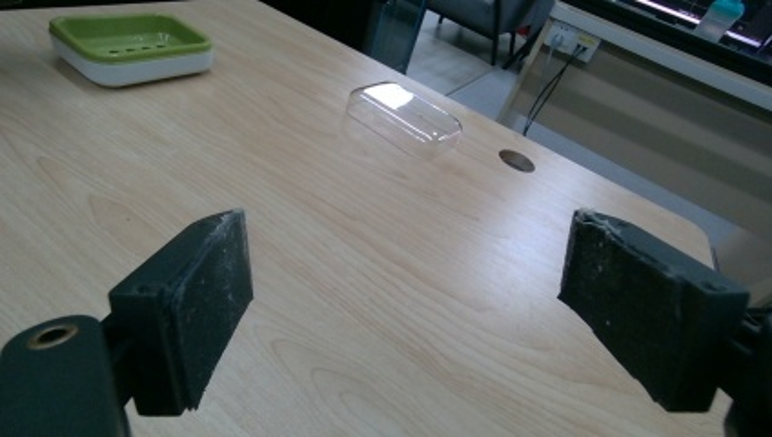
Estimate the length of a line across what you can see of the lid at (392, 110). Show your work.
Actual size: about 12.7 cm
Opposite edges: (357, 89), (447, 145)
Apparent size = sqrt((447 - 357)^2 + (145 - 89)^2) = 106 px
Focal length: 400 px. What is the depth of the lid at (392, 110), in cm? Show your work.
Distance = focal length * actual size / apparent size = 400 * 12.7 / 106 = 47.9 cm
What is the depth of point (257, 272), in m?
0.27
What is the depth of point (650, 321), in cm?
7.4
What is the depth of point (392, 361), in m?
0.24
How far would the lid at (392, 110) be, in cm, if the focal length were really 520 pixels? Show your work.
Distance = focal length * actual size / apparent size = 520 * 12.7 / 106 = 62.3 cm
